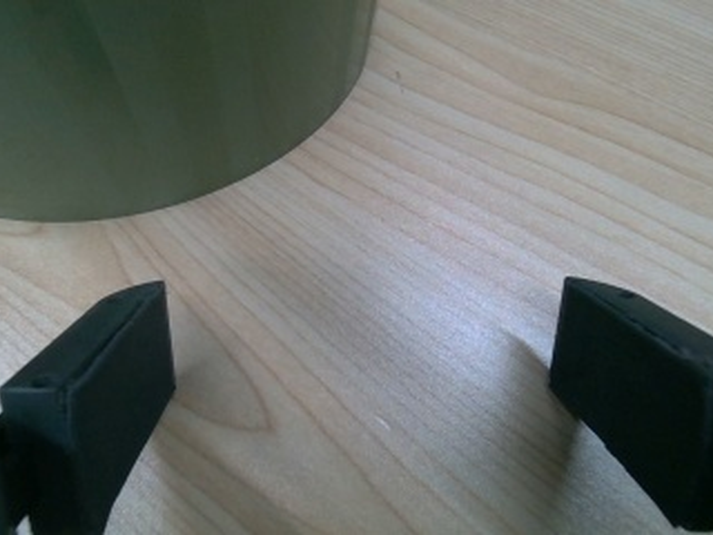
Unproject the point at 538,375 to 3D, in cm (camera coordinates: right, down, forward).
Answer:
(3.8, 2.3, 10.4)

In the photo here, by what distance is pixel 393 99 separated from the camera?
0.472 ft

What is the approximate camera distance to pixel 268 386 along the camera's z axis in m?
0.10

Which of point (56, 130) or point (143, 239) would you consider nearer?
point (56, 130)

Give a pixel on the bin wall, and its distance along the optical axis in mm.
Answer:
(103, 101), 87 mm

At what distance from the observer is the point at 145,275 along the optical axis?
11.0 cm

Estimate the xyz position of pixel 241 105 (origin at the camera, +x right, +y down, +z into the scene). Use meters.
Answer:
(-0.025, -0.036, 0.105)

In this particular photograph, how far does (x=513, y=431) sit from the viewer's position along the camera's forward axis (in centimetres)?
9.8

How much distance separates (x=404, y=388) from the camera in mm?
101

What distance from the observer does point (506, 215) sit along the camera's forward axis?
12.5 centimetres

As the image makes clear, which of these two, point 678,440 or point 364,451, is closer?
point 678,440

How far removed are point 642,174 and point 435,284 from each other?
67 mm

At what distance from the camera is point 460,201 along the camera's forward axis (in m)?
0.13

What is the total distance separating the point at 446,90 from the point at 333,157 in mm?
43

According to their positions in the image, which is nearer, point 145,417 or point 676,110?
point 145,417

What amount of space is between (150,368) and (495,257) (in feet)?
0.27

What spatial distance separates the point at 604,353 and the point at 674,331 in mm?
10

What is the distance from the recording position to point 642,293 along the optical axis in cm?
11.6
